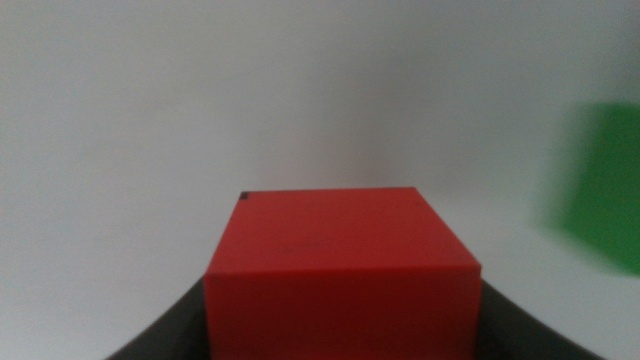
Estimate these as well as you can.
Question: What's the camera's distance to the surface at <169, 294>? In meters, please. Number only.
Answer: 0.184

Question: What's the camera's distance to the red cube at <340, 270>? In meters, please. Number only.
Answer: 0.085

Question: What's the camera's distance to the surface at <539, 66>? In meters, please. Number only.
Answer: 0.172

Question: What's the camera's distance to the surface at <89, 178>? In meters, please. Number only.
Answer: 0.169

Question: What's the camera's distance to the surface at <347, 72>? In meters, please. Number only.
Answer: 0.167

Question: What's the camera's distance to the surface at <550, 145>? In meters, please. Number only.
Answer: 0.180

